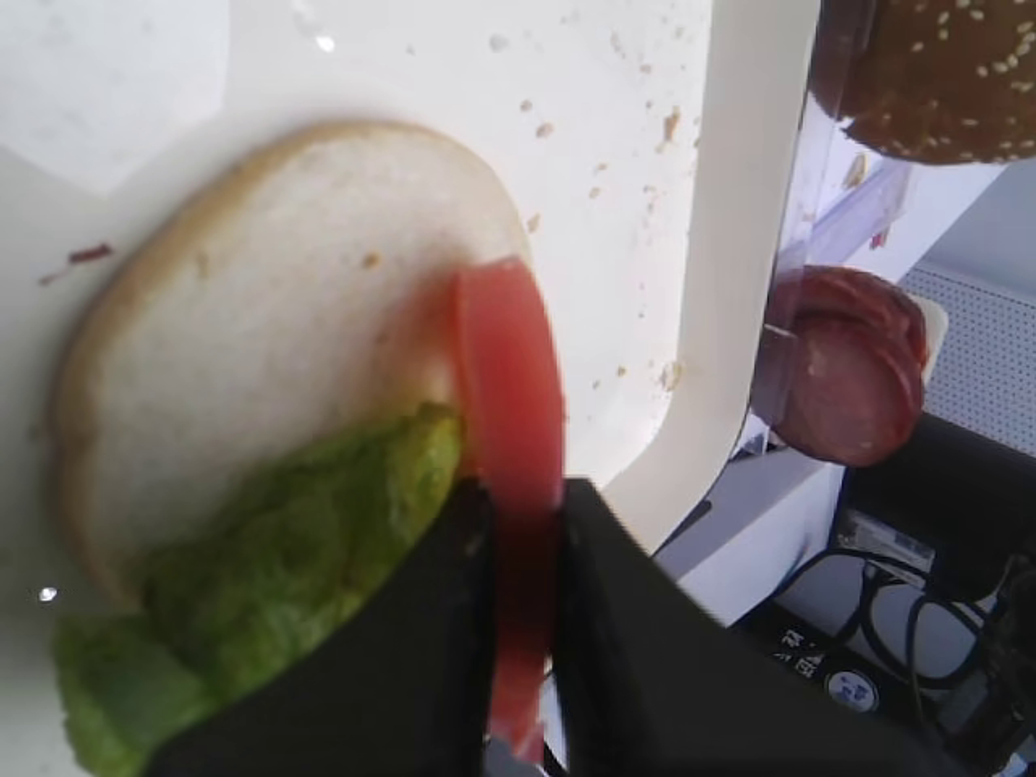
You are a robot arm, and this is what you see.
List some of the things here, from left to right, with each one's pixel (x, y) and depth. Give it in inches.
1. bread bun half: [298, 297]; 4.6 in
2. green lettuce leaf: [298, 549]; 5.1 in
3. white tray: [648, 144]; 7.8 in
4. red meat slice: [845, 292]; 10.0 in
5. red meat slice: [855, 394]; 9.9 in
6. sesame burger bun: [923, 81]; 7.7 in

